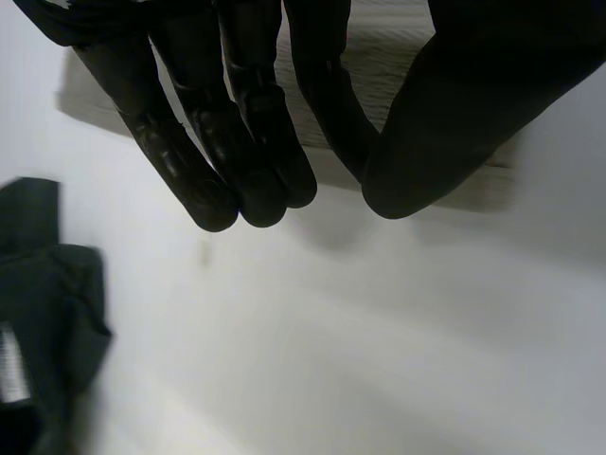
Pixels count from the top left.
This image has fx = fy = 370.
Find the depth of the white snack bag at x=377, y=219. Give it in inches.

not found

Do you have the crumpled black garment in sight? Return a boolean.

true

